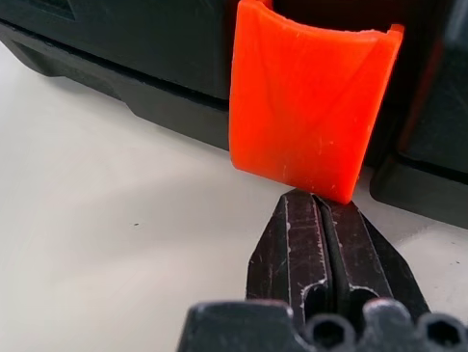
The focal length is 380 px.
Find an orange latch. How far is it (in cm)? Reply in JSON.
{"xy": [310, 107], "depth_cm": 6.6}
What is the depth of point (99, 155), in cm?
11.3
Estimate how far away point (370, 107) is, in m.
0.064
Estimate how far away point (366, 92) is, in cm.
6.2
